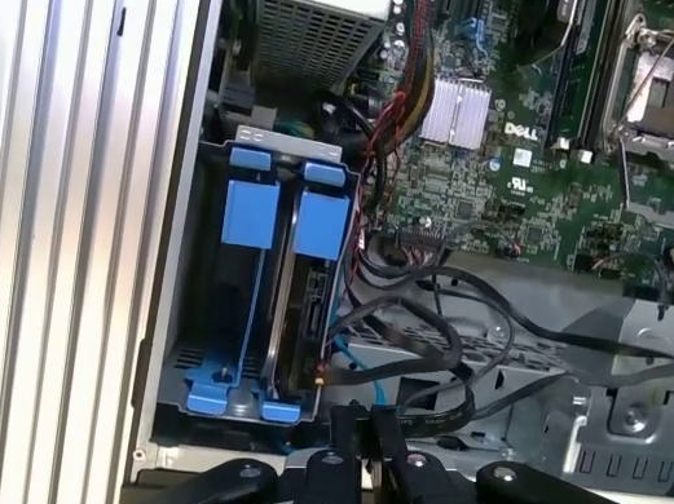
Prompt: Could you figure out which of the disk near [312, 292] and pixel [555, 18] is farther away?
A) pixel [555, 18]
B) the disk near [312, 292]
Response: A)

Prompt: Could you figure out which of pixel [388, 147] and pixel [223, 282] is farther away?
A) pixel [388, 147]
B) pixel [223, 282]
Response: B)

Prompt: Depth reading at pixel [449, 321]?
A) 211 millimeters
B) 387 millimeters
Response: B)

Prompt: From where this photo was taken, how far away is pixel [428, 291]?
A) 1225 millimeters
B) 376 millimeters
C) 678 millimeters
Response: B)

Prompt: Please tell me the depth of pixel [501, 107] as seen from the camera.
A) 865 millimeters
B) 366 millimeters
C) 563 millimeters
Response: B)

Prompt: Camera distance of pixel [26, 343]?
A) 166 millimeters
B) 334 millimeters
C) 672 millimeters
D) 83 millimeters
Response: B)

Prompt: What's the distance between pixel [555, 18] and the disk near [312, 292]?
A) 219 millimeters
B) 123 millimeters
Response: A)

